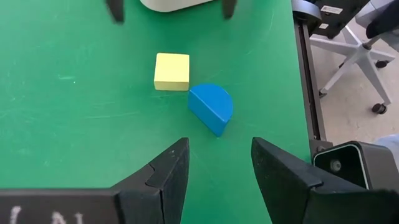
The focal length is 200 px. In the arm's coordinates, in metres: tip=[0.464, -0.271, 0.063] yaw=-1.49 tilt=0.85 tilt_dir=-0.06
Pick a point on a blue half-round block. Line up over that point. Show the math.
Blue half-round block: pixel (211, 108)
Spot straight below the gripper: (202, 171)
Gap right in the image ≈ 0.001 m
Gap up in the image ≈ 0.039 m
Image right, in the arm's axes = (cos(yaw), sin(yaw)) = (cos(-1.49), sin(-1.49)) = (0.081, -0.997)
Image up, in the arm's axes = (-sin(yaw), cos(yaw)) = (0.997, 0.081)
Move = gap right × image right + gap up × image up = 0.001 × (0.081, -0.997) + 0.039 × (0.997, 0.081) = (0.039, 0.002) m
New position = tip + move = (0.464, -0.271) + (0.039, 0.002) = (0.503, -0.269) m
Distance to move = √(0.039² + 0.002²) = 0.039 m
Lined up before the move (within 0.02 m)? 0.039 ≥ 0.02, so no
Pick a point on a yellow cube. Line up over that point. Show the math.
Yellow cube: pixel (171, 71)
Spot straight below the gripper: (202, 171)
Gap right in the image ≈ -0.030 m
Gap up in the image ≈ 0.084 m
Image right, in the arm's axes = (cos(yaw), sin(yaw)) = (cos(-1.49), sin(-1.49)) = (0.081, -0.997)
Image up, in the arm's axes = (-sin(yaw), cos(yaw)) = (0.997, 0.081)
Move = gap right × image right + gap up × image up = -0.030 × (0.081, -0.997) + 0.084 × (0.997, 0.081) = (0.081, 0.037) m
New position = tip + move = (0.464, -0.271) + (0.081, 0.037) = (0.545, -0.234) m
Distance to move = √(0.081² + 0.037²) = 0.089 m
Lined up before the move (within 0.02 m)? 0.089 ≥ 0.02, so no
